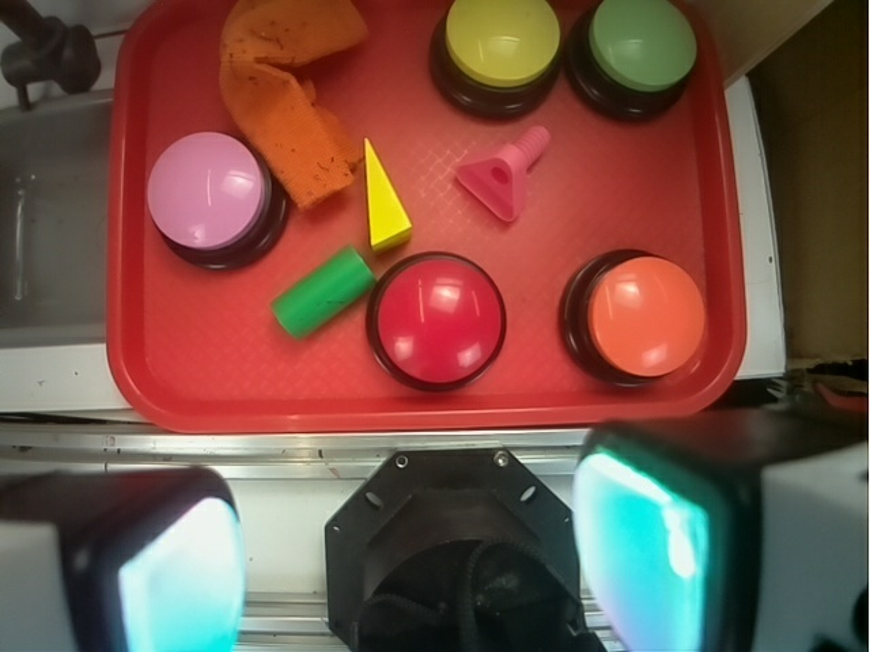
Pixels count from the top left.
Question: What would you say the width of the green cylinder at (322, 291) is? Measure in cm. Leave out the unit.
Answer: 2.8

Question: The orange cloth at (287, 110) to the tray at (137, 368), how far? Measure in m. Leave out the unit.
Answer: 0.185

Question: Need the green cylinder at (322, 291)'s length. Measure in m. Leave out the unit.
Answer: 0.061

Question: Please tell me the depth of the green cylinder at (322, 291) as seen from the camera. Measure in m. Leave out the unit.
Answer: 0.262

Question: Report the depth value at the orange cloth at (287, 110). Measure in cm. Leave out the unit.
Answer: 25.6

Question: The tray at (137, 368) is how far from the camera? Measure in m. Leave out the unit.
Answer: 0.279

